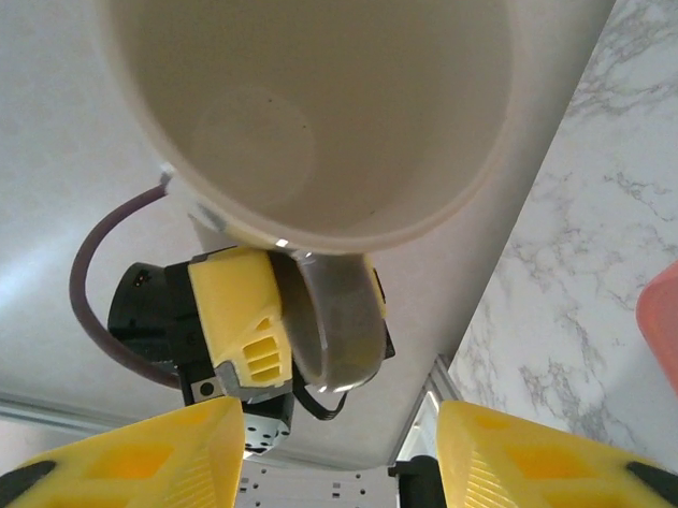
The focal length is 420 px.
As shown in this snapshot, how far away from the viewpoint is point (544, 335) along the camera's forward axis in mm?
530

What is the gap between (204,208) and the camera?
6.7 cm

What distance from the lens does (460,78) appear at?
9.4 cm

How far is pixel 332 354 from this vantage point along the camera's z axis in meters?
0.089

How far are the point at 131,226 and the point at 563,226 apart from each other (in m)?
0.615

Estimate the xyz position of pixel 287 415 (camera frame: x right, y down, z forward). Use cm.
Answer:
(-3.6, 11.2, 29.1)

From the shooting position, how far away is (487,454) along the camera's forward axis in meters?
0.066

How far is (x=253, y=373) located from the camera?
142 mm

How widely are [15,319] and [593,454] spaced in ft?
2.743

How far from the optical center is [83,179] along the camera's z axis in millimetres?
617

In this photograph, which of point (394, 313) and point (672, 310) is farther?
point (394, 313)

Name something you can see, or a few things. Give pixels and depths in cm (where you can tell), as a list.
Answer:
- marble (574, 263): 51.7 cm
- cream mug (317, 113)

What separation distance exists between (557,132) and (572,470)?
2.369 ft

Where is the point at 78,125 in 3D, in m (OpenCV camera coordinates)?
(-0.367, -0.182, 0.592)

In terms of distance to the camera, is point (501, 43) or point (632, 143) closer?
point (501, 43)

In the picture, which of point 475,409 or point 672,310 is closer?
point 475,409

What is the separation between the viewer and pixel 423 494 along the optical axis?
1.502ft

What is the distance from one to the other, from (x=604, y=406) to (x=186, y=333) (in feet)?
1.392
